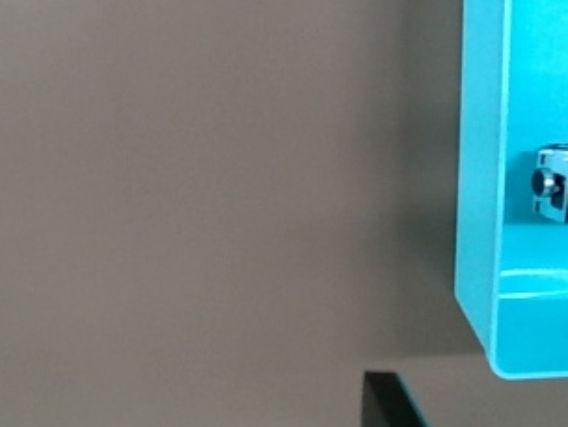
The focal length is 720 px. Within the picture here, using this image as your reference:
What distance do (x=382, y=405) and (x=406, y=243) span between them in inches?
15.43

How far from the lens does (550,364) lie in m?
0.473

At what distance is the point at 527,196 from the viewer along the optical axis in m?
0.523

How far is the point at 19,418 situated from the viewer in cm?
53.8

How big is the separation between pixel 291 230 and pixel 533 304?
182 millimetres

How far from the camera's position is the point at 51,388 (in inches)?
20.98

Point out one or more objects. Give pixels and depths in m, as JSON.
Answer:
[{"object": "turquoise bin", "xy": [479, 138], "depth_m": 0.457}]

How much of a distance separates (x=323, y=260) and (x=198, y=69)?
0.526 feet

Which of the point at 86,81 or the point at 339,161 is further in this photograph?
the point at 339,161

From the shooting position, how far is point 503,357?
48.1 centimetres

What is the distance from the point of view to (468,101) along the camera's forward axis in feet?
1.570

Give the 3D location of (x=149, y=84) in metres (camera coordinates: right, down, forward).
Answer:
(-0.090, -0.086, 0.472)

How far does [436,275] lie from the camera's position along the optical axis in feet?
1.754

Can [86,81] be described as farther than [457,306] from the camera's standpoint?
No

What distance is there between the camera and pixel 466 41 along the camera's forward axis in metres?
0.474

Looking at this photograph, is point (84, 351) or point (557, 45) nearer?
point (557, 45)

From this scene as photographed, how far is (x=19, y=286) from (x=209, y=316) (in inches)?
5.41

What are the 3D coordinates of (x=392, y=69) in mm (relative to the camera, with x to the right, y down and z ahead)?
(72, -97, 486)
